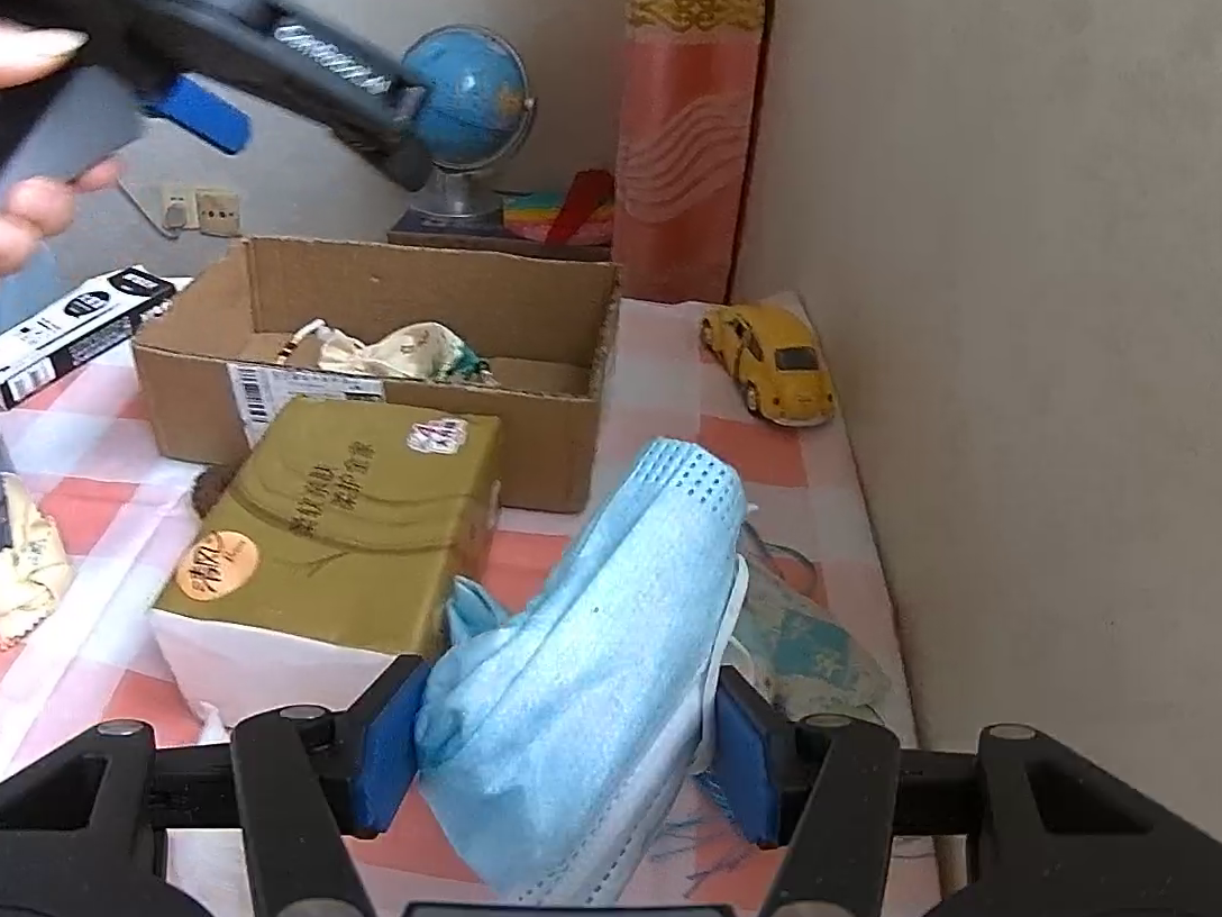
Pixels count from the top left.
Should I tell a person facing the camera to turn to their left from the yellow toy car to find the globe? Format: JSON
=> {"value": "no"}
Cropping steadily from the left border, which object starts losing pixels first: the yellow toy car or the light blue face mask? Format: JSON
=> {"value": "the light blue face mask"}
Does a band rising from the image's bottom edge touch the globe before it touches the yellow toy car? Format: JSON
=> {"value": "no"}
